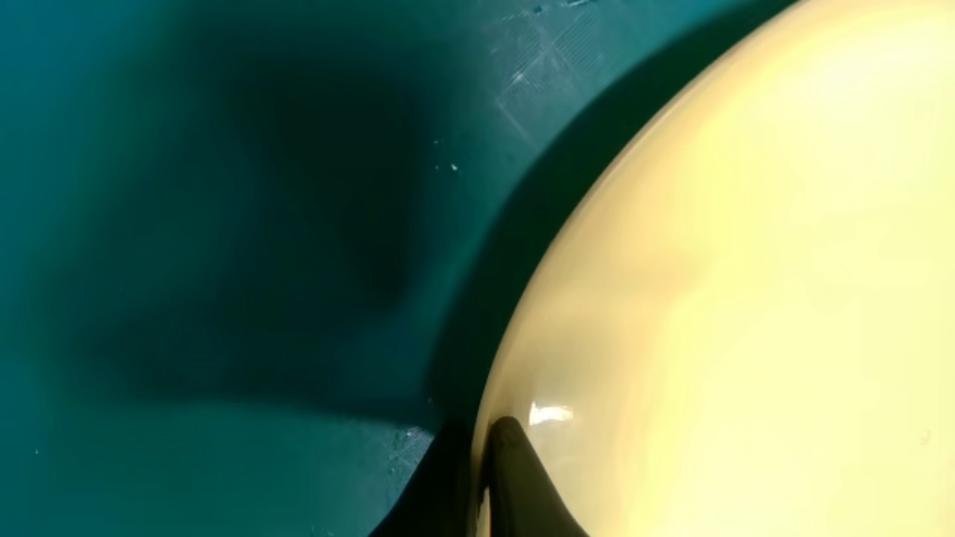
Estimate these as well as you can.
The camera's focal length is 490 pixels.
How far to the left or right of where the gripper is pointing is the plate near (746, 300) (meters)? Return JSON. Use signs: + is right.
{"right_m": 0.05}

